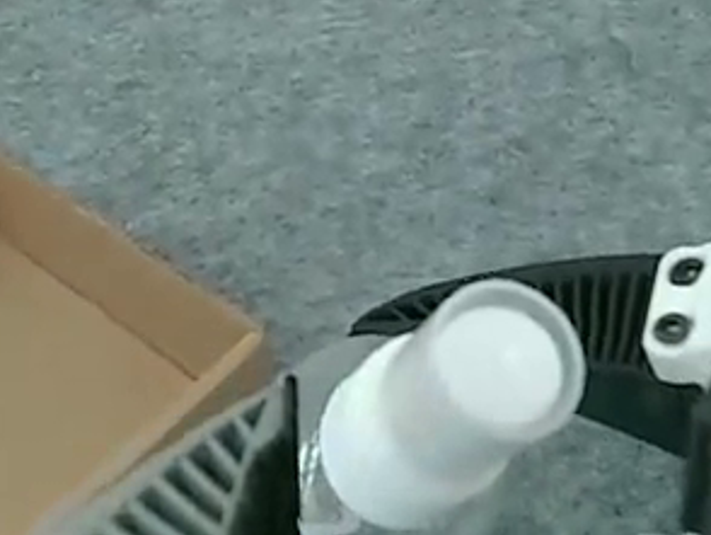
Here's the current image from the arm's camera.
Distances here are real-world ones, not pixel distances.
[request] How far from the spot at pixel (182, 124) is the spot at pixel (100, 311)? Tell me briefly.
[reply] approx 130 mm
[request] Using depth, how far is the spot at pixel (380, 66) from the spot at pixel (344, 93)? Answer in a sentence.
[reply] It's about 27 mm.
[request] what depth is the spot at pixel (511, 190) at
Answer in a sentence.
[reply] It's 499 mm away.
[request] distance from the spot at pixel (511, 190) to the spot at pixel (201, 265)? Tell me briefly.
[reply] Approximately 144 mm.
